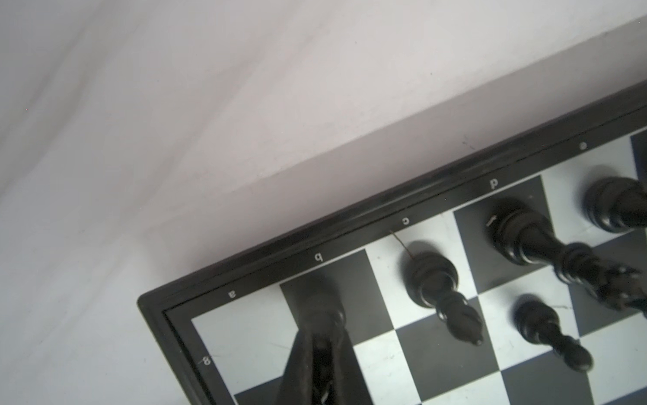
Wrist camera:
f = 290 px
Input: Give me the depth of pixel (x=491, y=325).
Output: 123mm
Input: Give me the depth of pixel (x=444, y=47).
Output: 116mm
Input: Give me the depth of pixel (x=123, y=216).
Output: 125mm
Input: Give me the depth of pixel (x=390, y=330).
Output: 121mm
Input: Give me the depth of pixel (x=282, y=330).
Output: 119mm
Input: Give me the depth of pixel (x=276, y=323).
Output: 118mm
